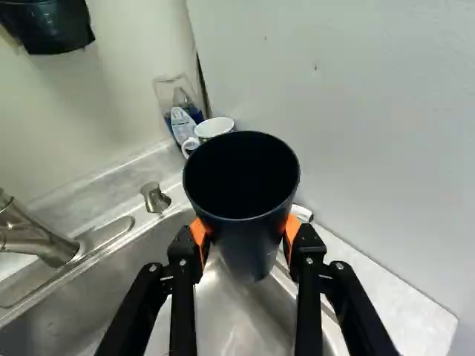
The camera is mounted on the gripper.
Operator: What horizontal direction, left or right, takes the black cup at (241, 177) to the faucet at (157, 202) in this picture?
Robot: left
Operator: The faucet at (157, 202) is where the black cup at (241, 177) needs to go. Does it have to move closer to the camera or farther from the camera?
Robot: farther
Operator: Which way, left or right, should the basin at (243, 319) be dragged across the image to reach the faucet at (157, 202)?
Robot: left
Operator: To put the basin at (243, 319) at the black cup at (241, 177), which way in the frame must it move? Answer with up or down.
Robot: up
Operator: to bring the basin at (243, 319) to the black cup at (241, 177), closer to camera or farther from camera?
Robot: closer
